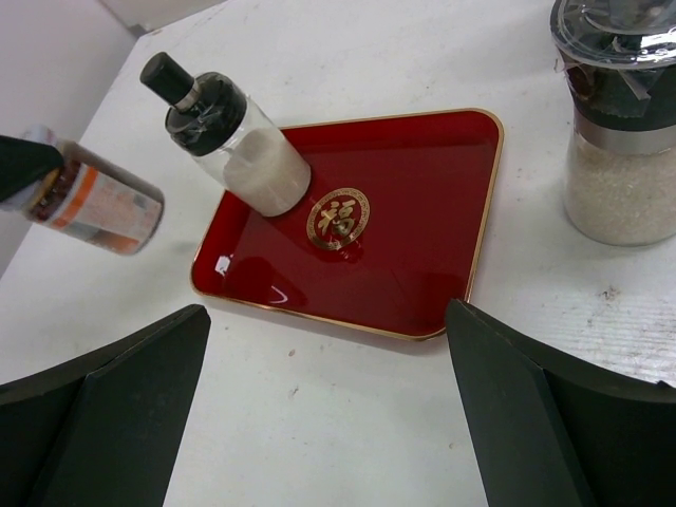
depth of the spot at (655, 367): 7.7 in
shallower of the spot at (392, 145) and the spot at (485, 456): the spot at (485, 456)
estimated 3D distance, the spot at (51, 156) to the spot at (485, 456): 11.1 in
est. distance the spot at (392, 145) to the spot at (389, 137): 0.3 in
